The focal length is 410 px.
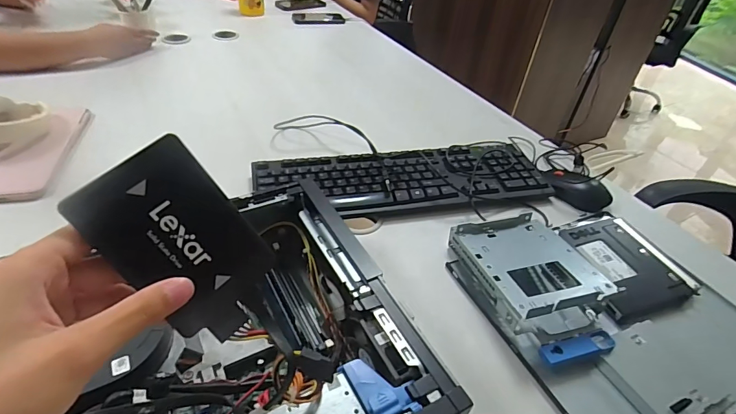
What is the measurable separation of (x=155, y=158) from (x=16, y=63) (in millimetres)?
926

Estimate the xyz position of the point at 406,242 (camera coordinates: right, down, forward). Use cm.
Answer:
(5.2, 4.8, 55.0)

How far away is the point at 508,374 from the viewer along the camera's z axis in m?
0.404

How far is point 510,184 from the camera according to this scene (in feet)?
2.046

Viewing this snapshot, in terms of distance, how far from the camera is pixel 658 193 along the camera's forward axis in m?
0.879

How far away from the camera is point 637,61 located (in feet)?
7.691

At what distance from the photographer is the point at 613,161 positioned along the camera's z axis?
2435 mm

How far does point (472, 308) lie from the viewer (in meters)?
0.464

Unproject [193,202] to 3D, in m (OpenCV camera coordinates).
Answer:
(-0.101, -0.002, 0.237)

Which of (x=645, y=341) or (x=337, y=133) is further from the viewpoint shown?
(x=337, y=133)

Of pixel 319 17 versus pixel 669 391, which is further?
pixel 319 17

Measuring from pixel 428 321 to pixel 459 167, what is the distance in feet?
0.946

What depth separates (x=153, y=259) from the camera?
227mm

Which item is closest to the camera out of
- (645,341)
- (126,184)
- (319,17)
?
(126,184)

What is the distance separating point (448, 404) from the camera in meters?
0.288

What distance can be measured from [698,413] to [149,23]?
1.258m

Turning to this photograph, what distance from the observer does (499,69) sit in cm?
198.2

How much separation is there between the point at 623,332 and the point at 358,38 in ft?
3.169

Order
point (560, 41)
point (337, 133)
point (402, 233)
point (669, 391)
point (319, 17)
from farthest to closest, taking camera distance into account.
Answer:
point (560, 41), point (319, 17), point (337, 133), point (402, 233), point (669, 391)

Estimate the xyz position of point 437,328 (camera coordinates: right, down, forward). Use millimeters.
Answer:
(74, 130, 436)

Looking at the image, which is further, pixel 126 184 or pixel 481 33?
pixel 481 33

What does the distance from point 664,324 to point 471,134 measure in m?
0.447

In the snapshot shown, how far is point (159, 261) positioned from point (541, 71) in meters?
2.177
